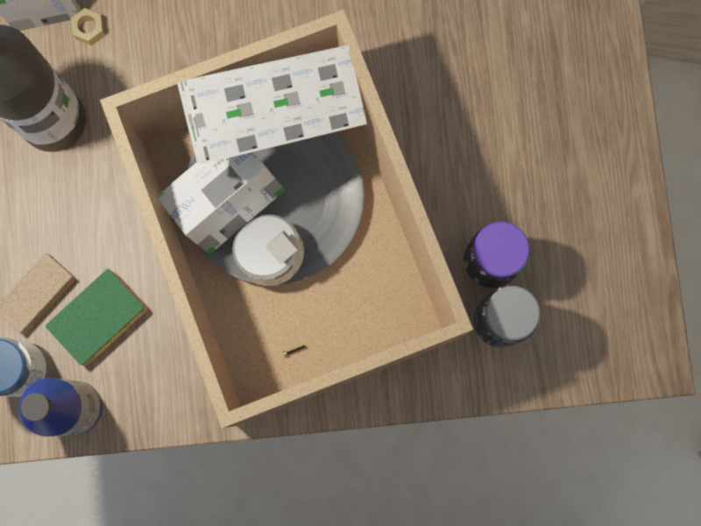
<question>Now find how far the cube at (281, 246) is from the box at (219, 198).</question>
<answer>0.09 m</answer>
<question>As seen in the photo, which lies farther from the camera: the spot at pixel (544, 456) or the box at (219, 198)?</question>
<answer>the spot at pixel (544, 456)</answer>
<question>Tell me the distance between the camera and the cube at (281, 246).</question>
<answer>1.31 m</answer>
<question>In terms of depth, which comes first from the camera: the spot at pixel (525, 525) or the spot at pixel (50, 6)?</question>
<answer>the spot at pixel (50, 6)</answer>
